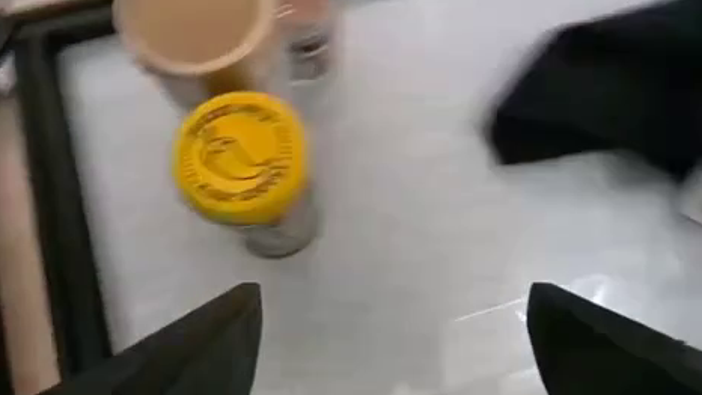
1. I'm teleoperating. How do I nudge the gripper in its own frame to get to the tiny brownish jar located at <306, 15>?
3.7 centimetres to the left, 7.0 centimetres up, 17.8 centimetres forward
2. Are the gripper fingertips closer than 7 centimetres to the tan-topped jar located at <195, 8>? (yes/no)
No
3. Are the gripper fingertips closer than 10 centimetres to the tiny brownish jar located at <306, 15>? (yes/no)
No
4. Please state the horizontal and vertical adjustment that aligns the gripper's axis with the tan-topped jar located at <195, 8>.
7.2 centimetres to the left, 6.9 centimetres up
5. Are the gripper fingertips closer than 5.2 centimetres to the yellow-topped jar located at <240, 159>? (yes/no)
No
